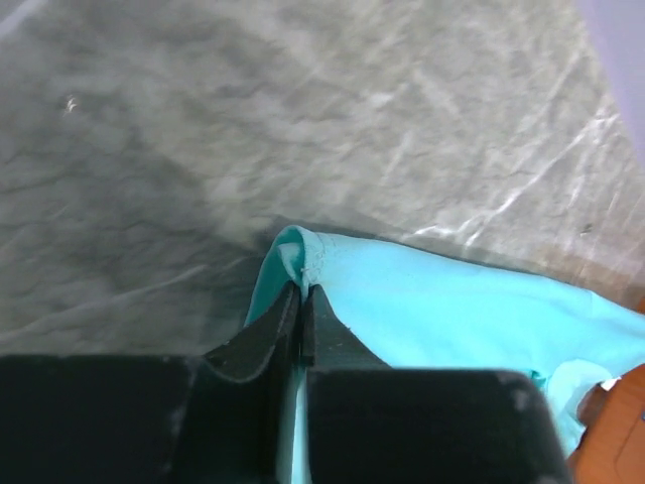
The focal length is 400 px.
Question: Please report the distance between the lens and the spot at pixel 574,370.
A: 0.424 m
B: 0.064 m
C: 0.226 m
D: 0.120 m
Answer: A

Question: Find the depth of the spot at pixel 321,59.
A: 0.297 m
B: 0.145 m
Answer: B

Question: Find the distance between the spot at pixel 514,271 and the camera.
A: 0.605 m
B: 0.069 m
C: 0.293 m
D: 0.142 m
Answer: C

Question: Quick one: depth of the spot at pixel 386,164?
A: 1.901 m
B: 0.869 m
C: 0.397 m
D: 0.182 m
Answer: D

